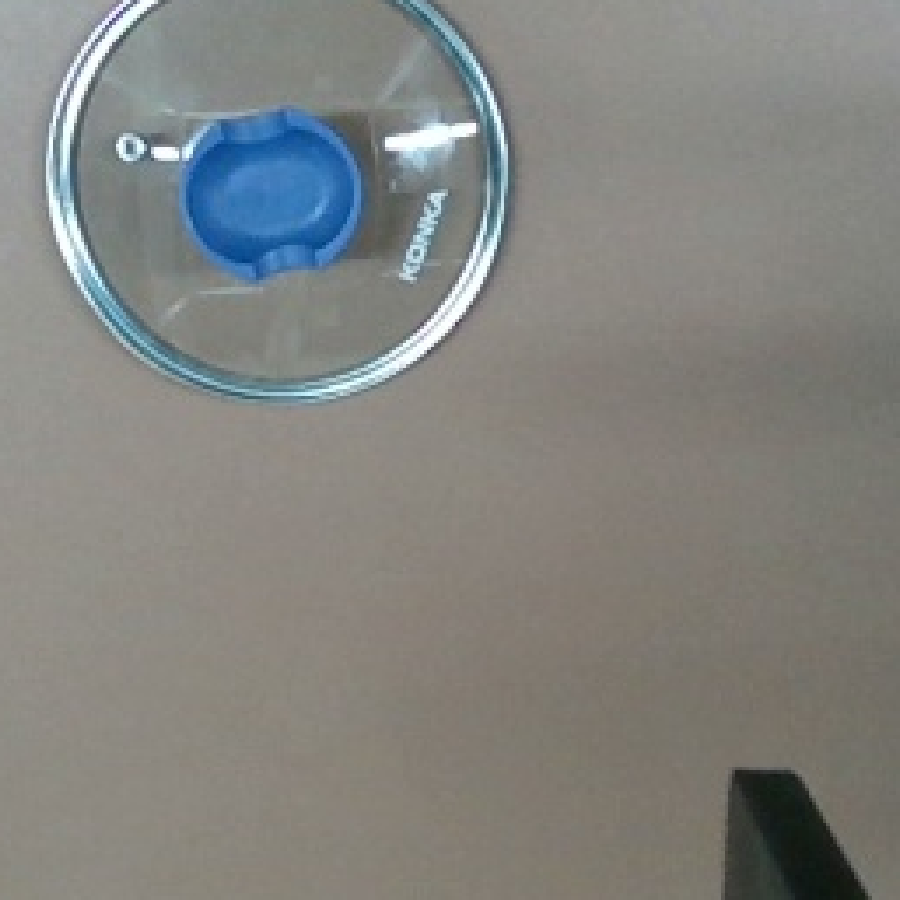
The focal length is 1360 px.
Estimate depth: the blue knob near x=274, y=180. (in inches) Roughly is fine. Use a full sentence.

The distance from the camera to the blue knob near x=274, y=180 is 18 inches.

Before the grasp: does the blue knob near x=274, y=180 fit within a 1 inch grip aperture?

no

